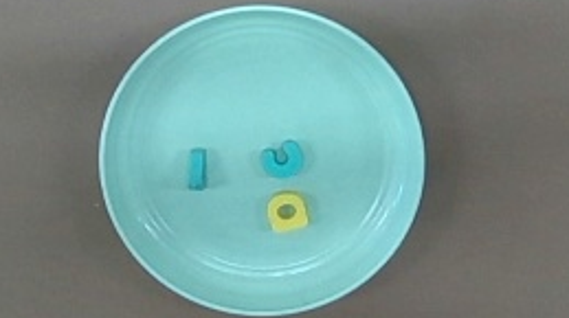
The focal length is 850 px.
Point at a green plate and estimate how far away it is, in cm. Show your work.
Position in the image: (244, 82)
Edges: (99, 161), (422, 161)
Size in the image = 422 - 99 = 323 px
Real size ≈ 19.6 cm
Depth = focal length · real size / size in the image = 850 · 19.6 / 323 = 51.6 cm
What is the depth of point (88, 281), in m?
0.56
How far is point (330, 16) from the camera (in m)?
0.52
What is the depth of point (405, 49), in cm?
52.9
